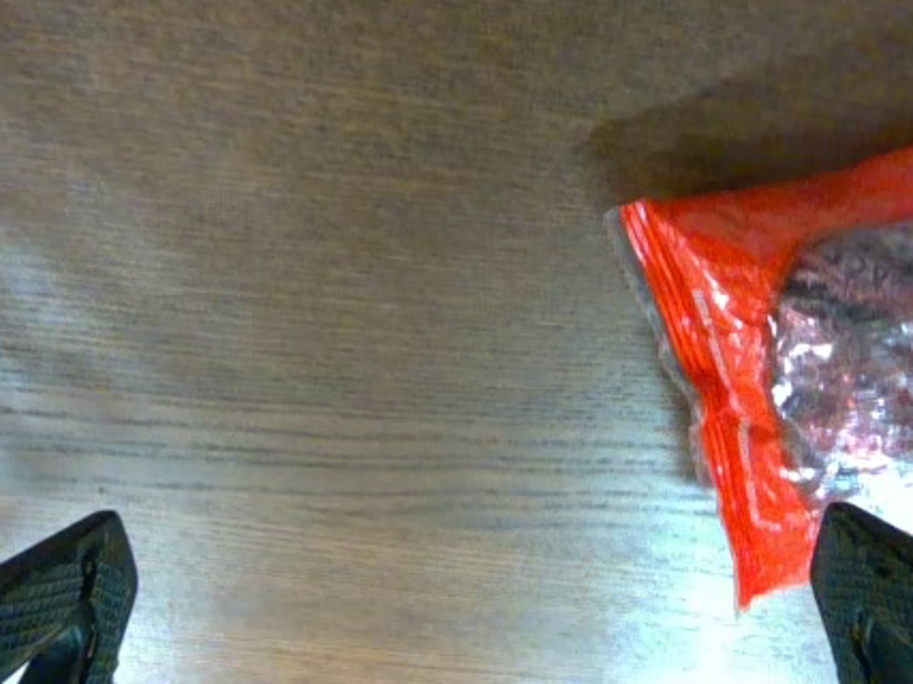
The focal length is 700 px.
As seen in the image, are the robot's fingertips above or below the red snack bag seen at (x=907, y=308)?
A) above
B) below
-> B
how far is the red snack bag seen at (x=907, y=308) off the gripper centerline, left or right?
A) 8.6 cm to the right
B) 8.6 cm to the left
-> A
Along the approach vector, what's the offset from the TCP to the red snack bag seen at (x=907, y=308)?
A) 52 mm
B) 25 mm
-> A
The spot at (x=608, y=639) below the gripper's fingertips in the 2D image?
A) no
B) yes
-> B
